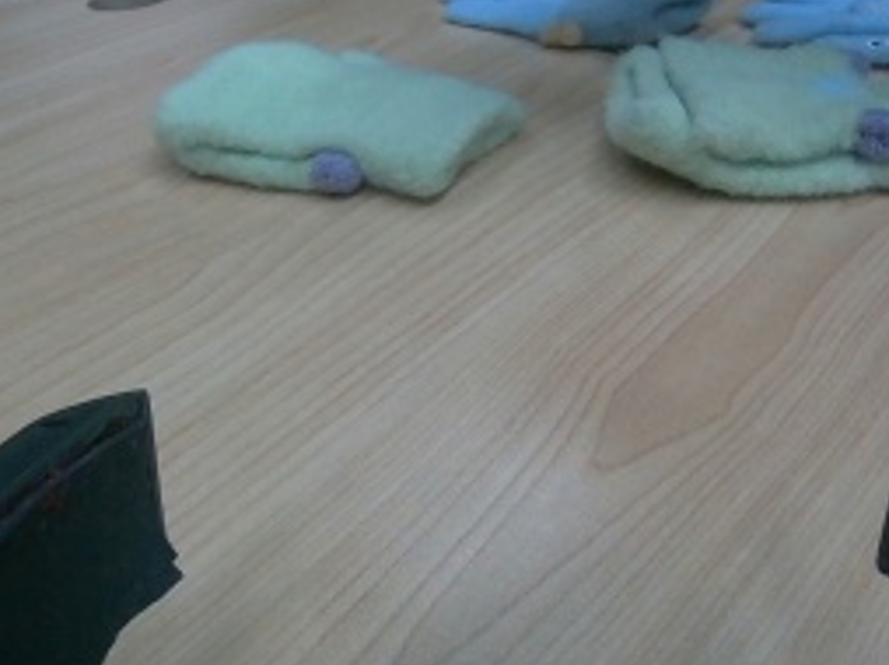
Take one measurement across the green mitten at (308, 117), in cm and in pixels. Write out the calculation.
Physical span ≈ 11.6 cm
Opposite edges: (164, 103), (509, 138)
Span in the image = sqrt((509 - 164)^2 + (138 - 103)^2) = 347 px
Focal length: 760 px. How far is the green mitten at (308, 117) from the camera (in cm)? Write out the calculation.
Depth = focal length * physical span / span in the image = 760 * 11.6 / 347 = 25.4 cm
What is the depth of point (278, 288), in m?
0.212
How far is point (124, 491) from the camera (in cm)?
8.3
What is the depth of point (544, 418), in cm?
17.1
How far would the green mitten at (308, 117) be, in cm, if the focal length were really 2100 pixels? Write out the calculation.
Depth = focal length * physical span / span in the image = 2100 * 11.6 / 347 = 70.2 cm
